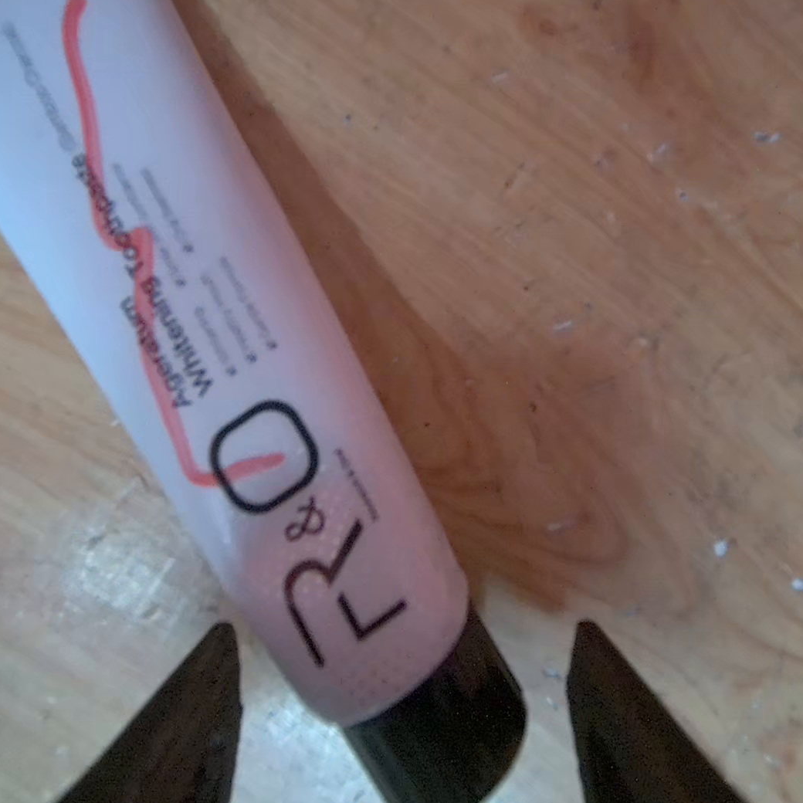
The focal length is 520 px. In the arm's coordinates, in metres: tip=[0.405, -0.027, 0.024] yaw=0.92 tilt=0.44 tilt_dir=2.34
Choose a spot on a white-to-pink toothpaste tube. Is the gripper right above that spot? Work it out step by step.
White-to-pink toothpaste tube: pixel (147, 242)
Where the gripper would land: (396, 651)
Offset right in the picture ≈ -0.039 m
Offset up in the picture ≈ 0.067 m
Picture right, in the arm's axes = (cos(yaw), sin(yaw)) = (cos(0.92), sin(0.92)) = (0.606, 0.796)
Picture up, in the arm's axes = (-sin(yaw), cos(yaw)) = (-0.796, 0.606)
Move = offset right × picture right + offset up × picture up = -0.039 × (0.606, 0.796) + 0.067 × (-0.796, 0.606) = (-0.077, 0.010) m
New position = tip + move = (0.405, -0.027) + (-0.077, 0.010) = (0.328, -0.017) m
Length of the move = √((-0.077)² + 0.010²) = 0.078 m
Lined up (within 0.02 m)? 0.078 ≥ 0.02, so no
